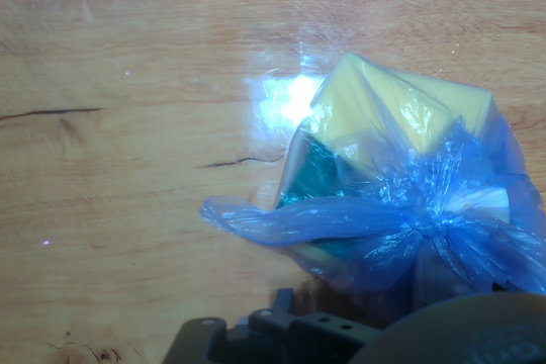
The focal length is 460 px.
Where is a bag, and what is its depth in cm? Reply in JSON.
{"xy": [407, 217], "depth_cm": 31.6}
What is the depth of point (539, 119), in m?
0.425
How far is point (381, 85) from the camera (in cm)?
34.5
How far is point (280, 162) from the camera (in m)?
0.428
